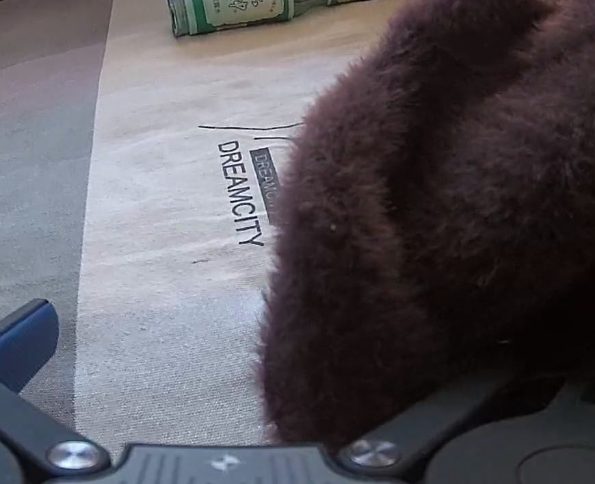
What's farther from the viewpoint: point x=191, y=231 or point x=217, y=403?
Point x=191, y=231.
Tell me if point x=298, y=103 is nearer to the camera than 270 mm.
Nope.
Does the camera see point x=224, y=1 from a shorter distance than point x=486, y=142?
Nope.
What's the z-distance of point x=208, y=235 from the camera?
Its depth is about 304 mm.
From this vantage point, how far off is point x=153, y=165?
Somewhere near 351 mm.
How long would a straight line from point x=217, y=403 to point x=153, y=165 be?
About 189 mm, straight-line.
